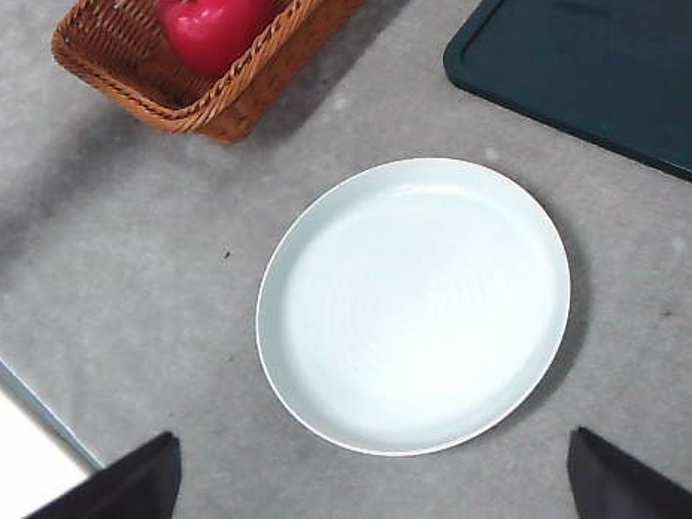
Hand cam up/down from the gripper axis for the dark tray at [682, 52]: up
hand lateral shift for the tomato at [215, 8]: left by 0.113 meters
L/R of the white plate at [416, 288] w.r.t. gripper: right
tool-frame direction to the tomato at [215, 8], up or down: up
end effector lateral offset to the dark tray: right by 0.188 meters
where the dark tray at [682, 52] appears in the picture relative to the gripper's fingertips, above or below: above
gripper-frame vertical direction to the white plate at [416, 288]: down
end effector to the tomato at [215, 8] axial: 0.415 meters
